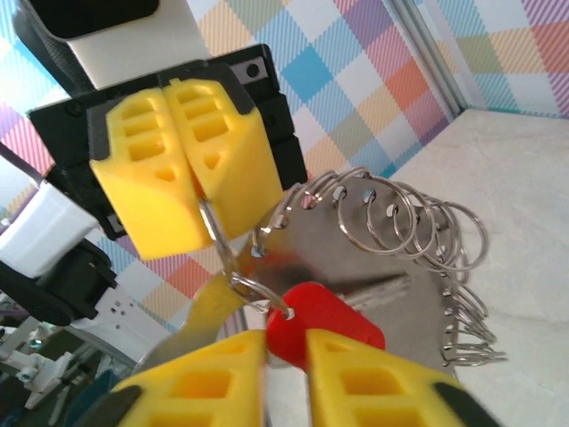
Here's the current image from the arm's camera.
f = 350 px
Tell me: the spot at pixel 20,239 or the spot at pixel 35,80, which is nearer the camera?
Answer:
the spot at pixel 20,239
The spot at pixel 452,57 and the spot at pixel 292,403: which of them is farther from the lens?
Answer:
the spot at pixel 452,57
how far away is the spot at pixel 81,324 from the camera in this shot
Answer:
approximately 43.5 centimetres
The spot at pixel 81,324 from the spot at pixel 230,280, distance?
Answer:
approximately 43.7 centimetres
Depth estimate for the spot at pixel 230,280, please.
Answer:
approximately 9.2 centimetres
